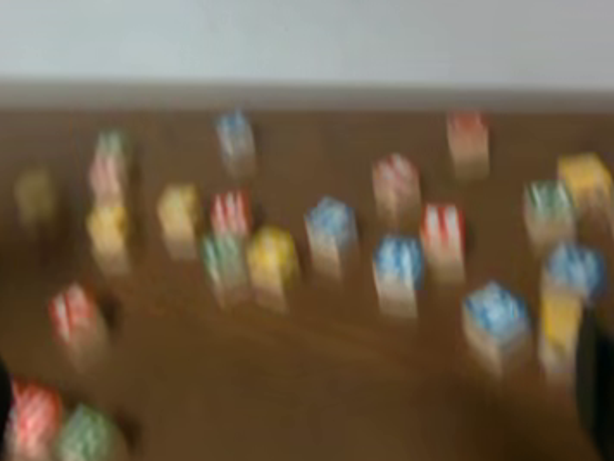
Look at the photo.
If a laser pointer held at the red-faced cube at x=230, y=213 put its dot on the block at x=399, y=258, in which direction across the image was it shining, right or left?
Right
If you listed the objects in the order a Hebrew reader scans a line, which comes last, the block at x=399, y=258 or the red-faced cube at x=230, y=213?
The red-faced cube
